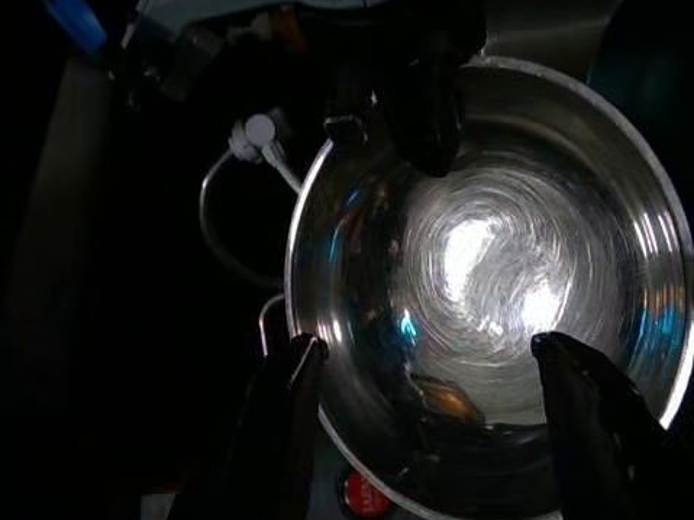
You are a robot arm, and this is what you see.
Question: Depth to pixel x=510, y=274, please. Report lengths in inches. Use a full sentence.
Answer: From the viewpoint of this photo, pixel x=510, y=274 is 11in away.

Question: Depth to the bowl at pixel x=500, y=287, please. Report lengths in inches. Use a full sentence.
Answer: From the viewpoint of this photo, the bowl at pixel x=500, y=287 is 11in away.

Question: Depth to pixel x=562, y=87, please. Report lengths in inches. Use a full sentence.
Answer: From the viewpoint of this photo, pixel x=562, y=87 is 9in away.

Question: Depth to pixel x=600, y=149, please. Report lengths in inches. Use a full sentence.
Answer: From the viewpoint of this photo, pixel x=600, y=149 is 9in away.

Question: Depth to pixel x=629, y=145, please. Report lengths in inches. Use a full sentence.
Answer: From the viewpoint of this photo, pixel x=629, y=145 is 9in away.

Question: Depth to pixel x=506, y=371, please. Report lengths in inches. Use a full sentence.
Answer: From the viewpoint of this photo, pixel x=506, y=371 is 10in away.

